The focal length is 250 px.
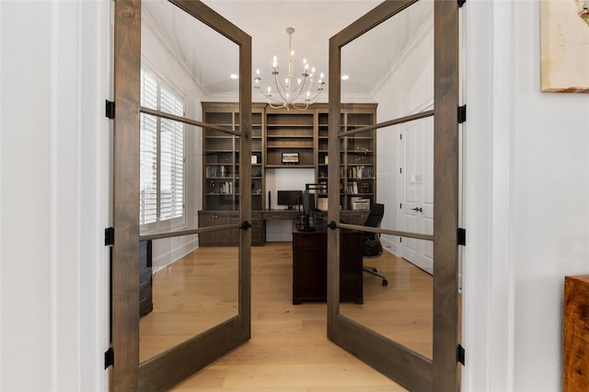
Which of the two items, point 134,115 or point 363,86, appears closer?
point 134,115

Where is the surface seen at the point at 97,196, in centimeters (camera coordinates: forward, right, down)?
(112, -88, 0)

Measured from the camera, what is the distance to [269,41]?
3.44 metres

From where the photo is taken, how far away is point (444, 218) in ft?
4.11

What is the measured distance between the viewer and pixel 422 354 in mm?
1371

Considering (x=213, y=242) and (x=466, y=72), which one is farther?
(x=213, y=242)

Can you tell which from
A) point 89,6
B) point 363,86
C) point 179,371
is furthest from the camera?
point 363,86

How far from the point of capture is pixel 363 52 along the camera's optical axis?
5.91ft

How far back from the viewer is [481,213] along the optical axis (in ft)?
3.60

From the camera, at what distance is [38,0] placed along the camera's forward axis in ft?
3.10

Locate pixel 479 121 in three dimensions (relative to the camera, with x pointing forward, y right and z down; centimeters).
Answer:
(111, 81, -33)

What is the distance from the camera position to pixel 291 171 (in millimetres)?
5578

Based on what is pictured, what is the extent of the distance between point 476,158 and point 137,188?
5.30 feet

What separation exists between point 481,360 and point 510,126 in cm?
102

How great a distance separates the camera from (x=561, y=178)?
110 centimetres

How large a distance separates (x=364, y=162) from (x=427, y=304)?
3.12ft

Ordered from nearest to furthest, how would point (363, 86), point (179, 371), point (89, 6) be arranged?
point (89, 6)
point (179, 371)
point (363, 86)

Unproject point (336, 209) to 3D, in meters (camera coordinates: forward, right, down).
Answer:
(1.85, 0.31, 0.10)

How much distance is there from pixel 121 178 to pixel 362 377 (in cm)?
171

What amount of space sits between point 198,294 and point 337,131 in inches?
58.9

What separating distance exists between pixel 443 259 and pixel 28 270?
1.76m

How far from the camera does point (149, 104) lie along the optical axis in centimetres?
138
